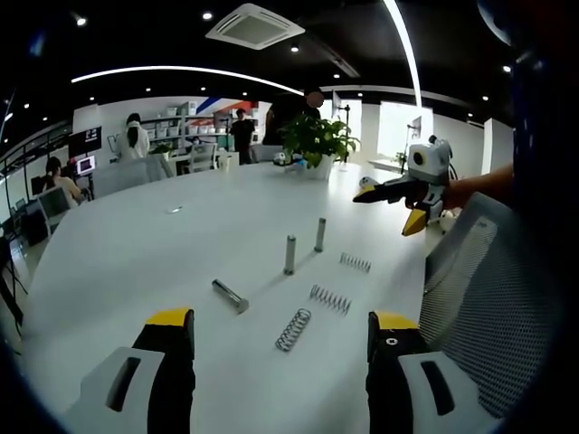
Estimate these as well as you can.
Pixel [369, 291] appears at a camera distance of 0.230 m.
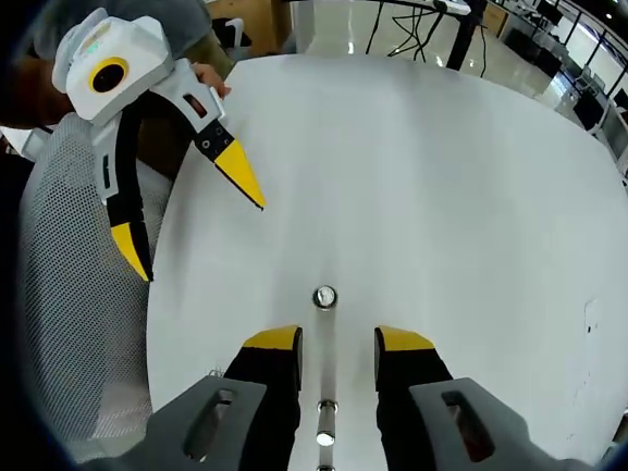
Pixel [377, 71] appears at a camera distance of 0.289 m.
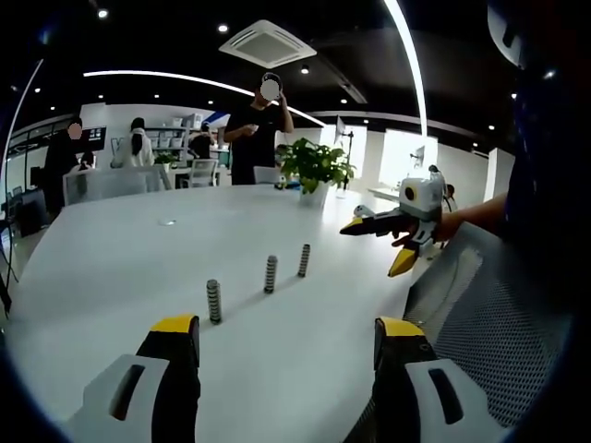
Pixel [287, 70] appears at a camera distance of 3.079 m.
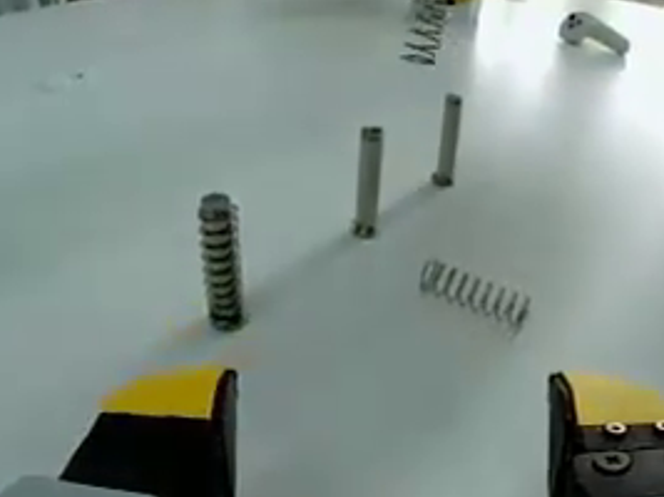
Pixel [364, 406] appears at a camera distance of 0.187 m.
